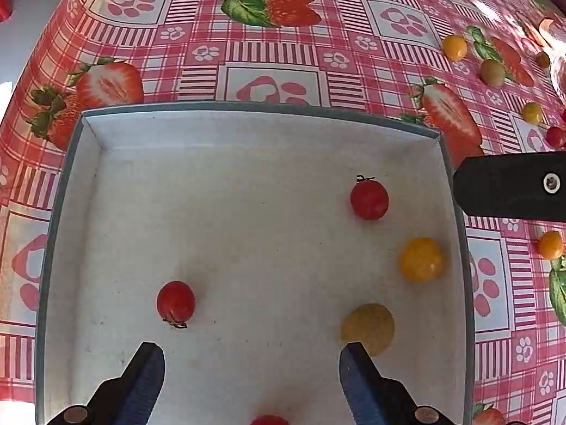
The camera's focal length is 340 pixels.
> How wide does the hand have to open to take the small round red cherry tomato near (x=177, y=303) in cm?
1.9
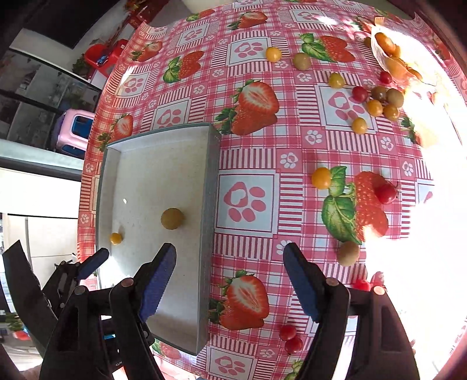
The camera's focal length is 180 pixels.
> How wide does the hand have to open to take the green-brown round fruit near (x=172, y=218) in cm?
2.9
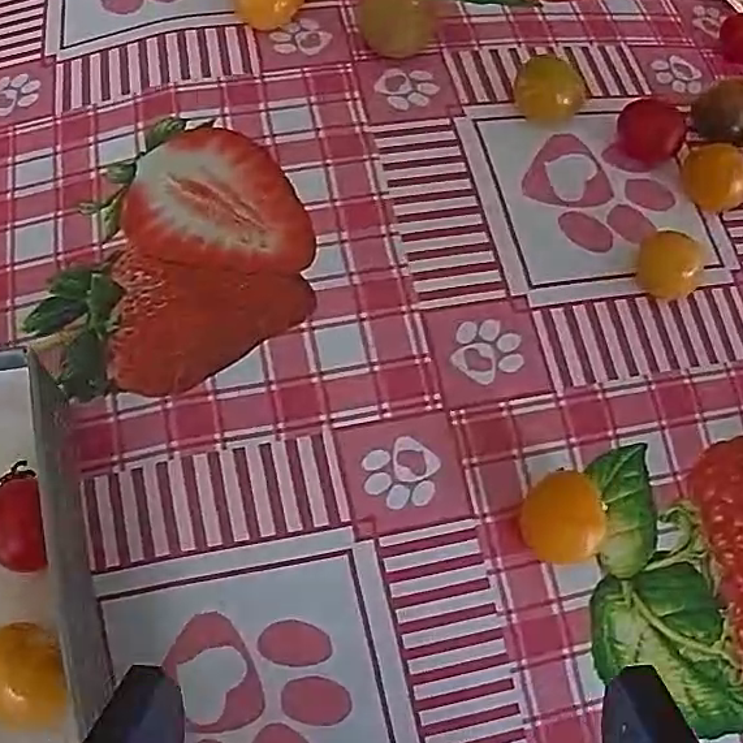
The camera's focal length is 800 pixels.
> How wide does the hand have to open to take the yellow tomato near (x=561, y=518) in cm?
2.1
